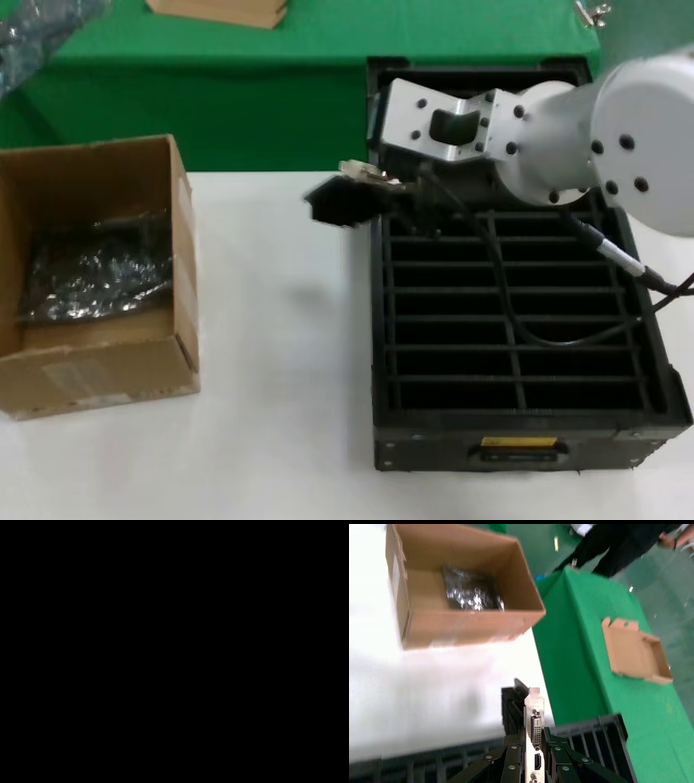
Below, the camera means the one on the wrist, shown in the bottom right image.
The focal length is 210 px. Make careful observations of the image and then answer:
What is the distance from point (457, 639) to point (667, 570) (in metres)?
5.760

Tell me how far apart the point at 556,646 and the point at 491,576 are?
0.472 m

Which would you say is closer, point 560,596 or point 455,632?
point 455,632

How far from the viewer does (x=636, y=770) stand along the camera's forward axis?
73.0 centimetres

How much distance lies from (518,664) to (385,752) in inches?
14.61

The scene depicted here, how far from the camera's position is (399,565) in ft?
1.287

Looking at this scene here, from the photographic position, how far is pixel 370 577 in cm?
49.6

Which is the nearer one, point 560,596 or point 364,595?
point 364,595

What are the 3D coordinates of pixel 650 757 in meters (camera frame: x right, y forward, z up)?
(0.492, 0.799, -0.392)

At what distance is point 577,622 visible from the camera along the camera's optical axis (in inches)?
36.41

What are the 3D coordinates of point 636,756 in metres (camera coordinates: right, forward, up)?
(0.410, 0.757, -0.367)

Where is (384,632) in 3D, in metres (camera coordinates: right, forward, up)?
(-0.306, 0.462, 0.050)

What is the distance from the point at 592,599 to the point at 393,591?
84.5 cm

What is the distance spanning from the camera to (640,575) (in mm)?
3873

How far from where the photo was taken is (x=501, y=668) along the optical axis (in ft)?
1.912

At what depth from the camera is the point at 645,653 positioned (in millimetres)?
1075

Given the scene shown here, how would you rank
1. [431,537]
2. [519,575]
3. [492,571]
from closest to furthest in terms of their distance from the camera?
[431,537]
[519,575]
[492,571]

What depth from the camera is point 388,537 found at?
432mm

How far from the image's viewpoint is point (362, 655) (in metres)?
0.422

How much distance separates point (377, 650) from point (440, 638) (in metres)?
0.129

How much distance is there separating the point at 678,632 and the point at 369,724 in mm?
4508

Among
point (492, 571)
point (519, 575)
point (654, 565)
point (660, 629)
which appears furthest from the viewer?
point (654, 565)

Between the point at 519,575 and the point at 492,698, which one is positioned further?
the point at 519,575
